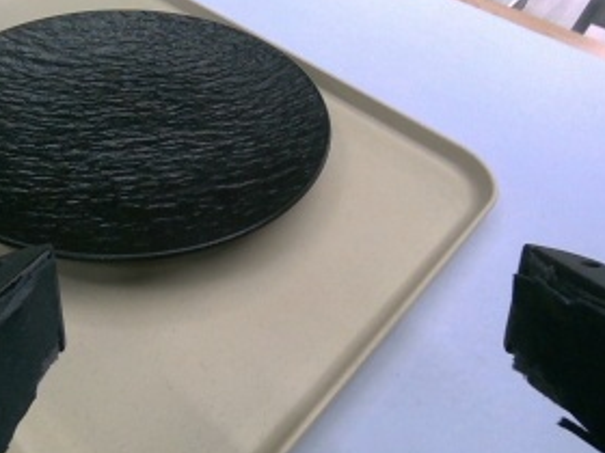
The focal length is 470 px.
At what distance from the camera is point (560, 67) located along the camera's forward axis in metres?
0.401

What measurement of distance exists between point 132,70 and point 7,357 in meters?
0.245

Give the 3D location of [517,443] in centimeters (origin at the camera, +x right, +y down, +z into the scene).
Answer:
(7.9, 8.1, 18.4)

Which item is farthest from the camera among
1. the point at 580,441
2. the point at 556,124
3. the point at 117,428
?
the point at 556,124

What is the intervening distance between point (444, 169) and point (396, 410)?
15.1 cm

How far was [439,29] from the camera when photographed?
0.417m

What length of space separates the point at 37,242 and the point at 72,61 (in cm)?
14.5

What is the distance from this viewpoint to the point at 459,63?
381 millimetres

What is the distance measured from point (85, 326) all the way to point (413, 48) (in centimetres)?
32.6

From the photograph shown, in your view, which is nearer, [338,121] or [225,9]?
[338,121]

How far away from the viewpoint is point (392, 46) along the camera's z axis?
1.259 feet

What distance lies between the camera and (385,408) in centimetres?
18.1

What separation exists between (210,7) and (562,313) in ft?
1.208

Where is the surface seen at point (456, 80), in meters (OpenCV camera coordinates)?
(0.112, -0.107, 0.363)

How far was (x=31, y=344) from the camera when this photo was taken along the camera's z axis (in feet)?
0.239

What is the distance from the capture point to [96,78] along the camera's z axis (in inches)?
10.38

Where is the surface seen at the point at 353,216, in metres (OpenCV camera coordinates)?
(0.025, -0.005, 0.244)

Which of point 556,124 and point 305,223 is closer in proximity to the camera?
point 305,223

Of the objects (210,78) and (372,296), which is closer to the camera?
(372,296)

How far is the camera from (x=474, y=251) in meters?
0.246

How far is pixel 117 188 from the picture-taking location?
0.211 m

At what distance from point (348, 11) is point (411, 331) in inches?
12.15

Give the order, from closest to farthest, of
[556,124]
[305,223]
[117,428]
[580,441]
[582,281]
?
1. [582,281]
2. [117,428]
3. [580,441]
4. [305,223]
5. [556,124]
